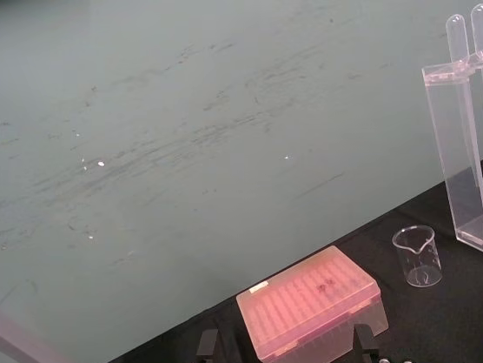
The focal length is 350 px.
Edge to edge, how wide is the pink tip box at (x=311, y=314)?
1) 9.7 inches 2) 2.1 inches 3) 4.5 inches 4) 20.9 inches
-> 3
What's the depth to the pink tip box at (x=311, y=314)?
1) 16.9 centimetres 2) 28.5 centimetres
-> 2
